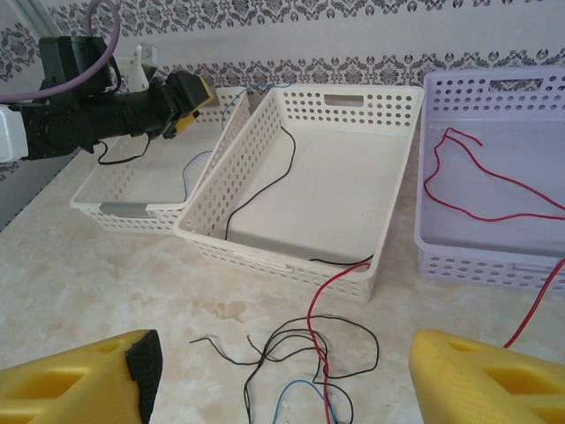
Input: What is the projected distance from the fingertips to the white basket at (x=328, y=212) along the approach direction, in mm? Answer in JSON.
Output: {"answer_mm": 384}
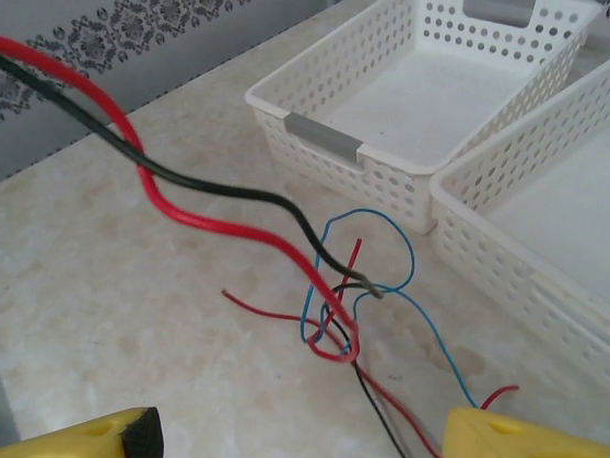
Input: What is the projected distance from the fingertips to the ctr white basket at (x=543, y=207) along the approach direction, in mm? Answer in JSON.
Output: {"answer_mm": 286}
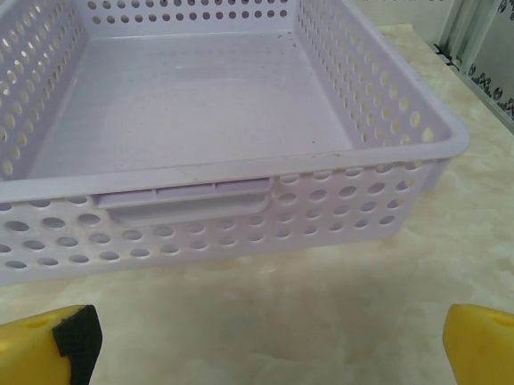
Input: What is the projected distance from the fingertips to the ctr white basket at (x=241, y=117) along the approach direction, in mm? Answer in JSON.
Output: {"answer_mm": 224}
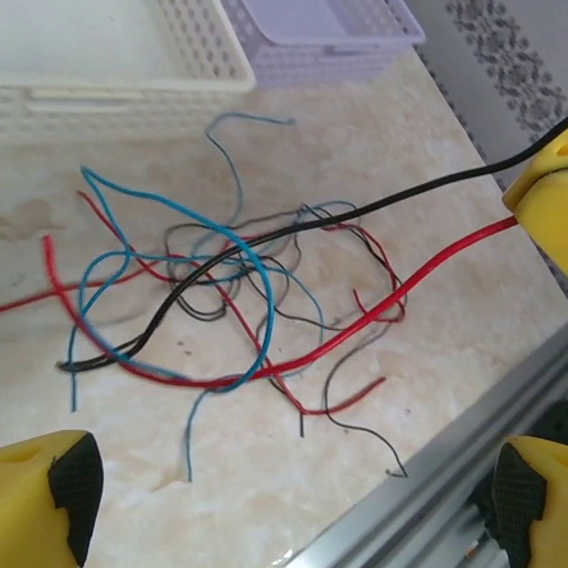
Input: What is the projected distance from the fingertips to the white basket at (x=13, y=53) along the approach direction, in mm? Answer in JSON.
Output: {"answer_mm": 336}
